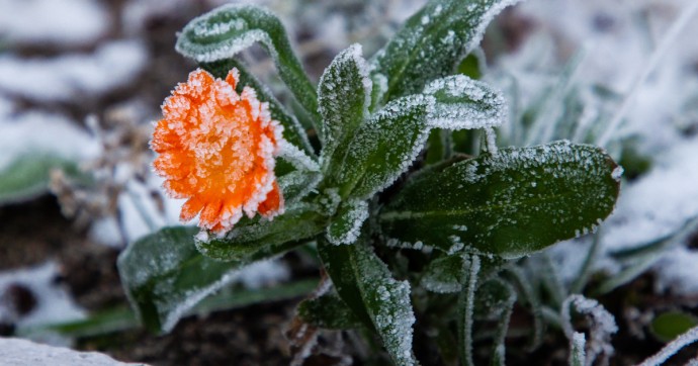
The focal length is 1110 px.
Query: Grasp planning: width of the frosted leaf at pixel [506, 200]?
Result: 1.2 in
